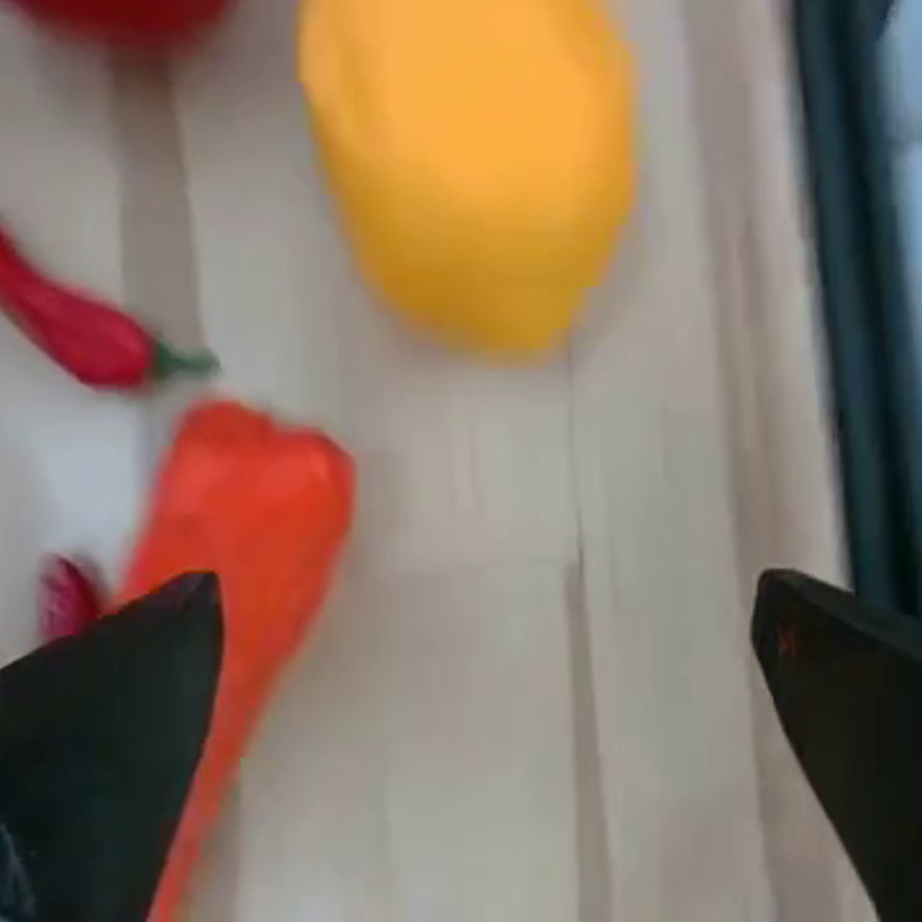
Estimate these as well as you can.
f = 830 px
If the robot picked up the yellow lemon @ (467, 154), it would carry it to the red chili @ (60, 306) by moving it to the left in the frame.
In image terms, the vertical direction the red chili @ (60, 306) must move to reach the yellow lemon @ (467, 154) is up.
